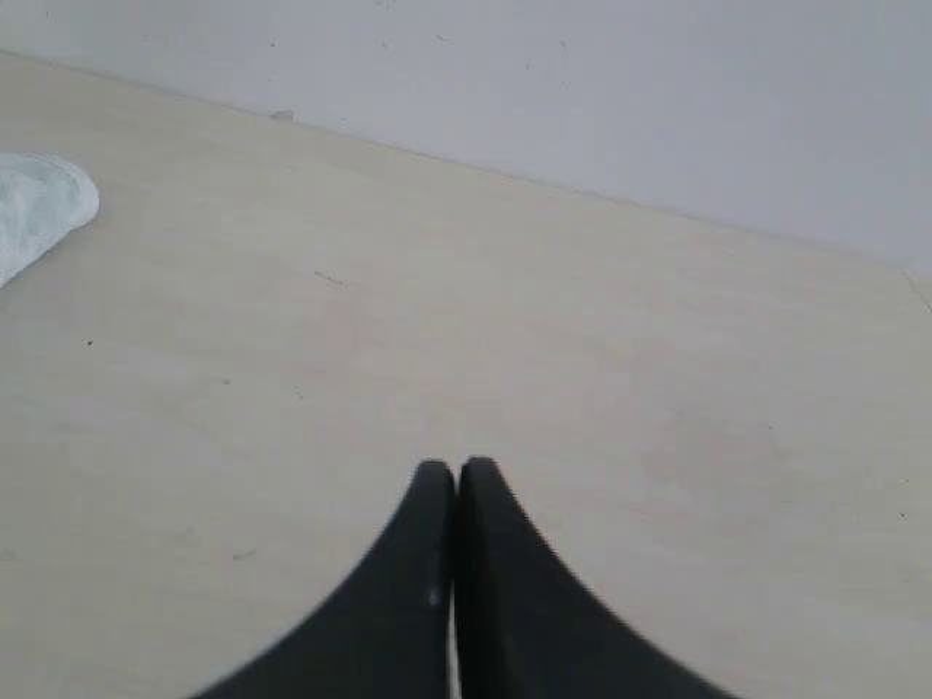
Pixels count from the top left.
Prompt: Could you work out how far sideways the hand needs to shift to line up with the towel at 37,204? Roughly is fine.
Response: 10in to the left to line up with the towel at 37,204.

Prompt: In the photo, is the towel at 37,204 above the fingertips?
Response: Yes.

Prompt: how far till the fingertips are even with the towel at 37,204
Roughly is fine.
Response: Still 13in.

